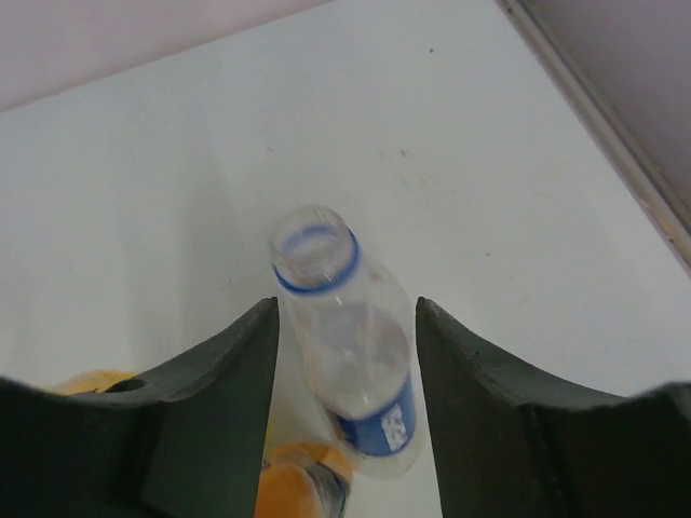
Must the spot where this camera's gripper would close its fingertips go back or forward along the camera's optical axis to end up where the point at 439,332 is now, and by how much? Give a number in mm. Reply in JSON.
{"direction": "back", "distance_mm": 39}

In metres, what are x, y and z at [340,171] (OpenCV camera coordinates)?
(-0.009, -0.087, 0.407)

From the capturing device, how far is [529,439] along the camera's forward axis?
0.05 m

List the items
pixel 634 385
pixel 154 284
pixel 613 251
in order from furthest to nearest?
pixel 154 284, pixel 613 251, pixel 634 385

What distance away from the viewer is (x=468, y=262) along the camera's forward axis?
1.188 ft

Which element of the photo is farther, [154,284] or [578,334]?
[154,284]

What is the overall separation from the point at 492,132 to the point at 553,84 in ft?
0.28

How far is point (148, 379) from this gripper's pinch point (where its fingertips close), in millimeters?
78

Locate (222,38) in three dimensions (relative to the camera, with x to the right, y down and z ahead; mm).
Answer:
(-149, -262, 490)

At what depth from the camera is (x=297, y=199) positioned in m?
0.40

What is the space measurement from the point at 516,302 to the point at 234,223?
26.0cm

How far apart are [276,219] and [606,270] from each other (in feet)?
0.95

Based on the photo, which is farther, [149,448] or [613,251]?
[613,251]

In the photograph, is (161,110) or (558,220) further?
(161,110)

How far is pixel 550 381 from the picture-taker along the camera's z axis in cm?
7.9

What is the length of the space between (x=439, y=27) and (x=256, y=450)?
48.1cm

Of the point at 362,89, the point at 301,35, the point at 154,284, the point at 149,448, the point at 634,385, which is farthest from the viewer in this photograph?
the point at 301,35

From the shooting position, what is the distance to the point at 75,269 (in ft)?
1.30

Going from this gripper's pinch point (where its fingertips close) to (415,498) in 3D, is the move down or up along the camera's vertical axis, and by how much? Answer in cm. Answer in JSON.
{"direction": "down", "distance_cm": 15.4}

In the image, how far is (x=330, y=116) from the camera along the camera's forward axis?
1.415ft

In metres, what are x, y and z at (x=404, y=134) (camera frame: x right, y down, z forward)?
(0.053, -0.125, 0.415)

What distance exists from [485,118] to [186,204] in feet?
1.00

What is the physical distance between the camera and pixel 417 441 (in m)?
0.32

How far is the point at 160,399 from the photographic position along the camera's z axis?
0.06m

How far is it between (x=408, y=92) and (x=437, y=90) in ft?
0.10

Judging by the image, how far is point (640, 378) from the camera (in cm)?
31.6

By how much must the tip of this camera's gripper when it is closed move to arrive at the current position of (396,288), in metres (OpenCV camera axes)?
(0.041, 0.006, 0.210)
